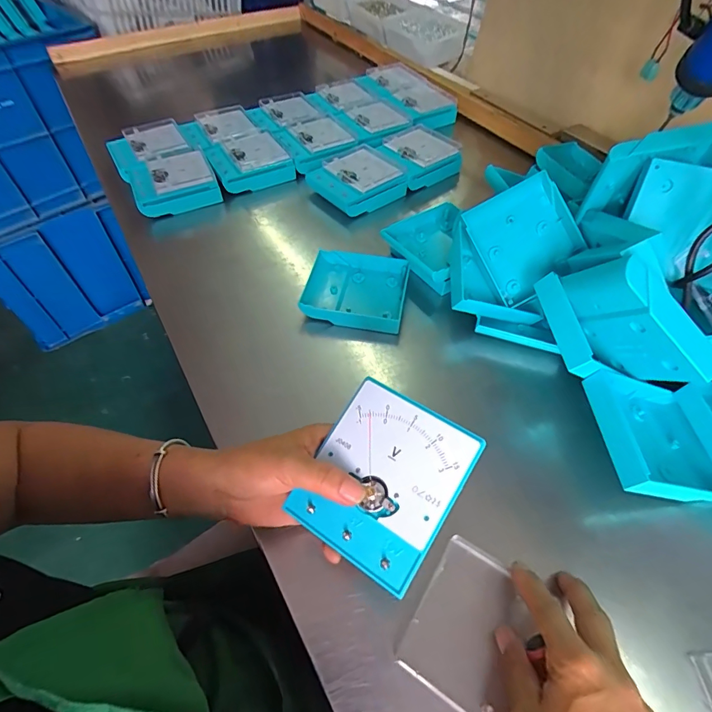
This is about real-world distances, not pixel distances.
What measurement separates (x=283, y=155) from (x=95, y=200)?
34.46 inches

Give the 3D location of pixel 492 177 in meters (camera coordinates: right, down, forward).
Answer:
(0.168, -0.221, 0.514)

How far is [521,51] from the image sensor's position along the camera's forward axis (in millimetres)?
708

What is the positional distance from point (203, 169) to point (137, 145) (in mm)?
159

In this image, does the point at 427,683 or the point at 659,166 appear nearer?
the point at 427,683

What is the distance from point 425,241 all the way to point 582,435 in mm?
287

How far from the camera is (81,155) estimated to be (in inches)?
42.50

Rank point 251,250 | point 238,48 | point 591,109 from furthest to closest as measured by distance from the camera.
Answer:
1. point 238,48
2. point 591,109
3. point 251,250

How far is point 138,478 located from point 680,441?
470 mm

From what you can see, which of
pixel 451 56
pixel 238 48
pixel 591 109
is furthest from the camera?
pixel 238 48

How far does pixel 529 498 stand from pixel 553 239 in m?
0.276

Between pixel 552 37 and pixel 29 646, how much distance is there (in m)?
0.924

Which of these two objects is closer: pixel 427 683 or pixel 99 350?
pixel 427 683

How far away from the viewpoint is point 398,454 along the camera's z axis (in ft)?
0.946

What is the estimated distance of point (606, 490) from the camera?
15.07 inches

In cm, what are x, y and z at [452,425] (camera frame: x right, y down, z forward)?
(6.7, 4.8, 29.0)

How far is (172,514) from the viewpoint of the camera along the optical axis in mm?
315

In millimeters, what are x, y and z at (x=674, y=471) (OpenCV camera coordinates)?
(275, 100, 360)

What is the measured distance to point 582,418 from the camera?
1.377ft

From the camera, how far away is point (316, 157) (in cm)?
64.3

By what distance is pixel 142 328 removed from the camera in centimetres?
142.0

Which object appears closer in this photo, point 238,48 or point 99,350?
point 238,48

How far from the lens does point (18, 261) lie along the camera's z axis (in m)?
1.210
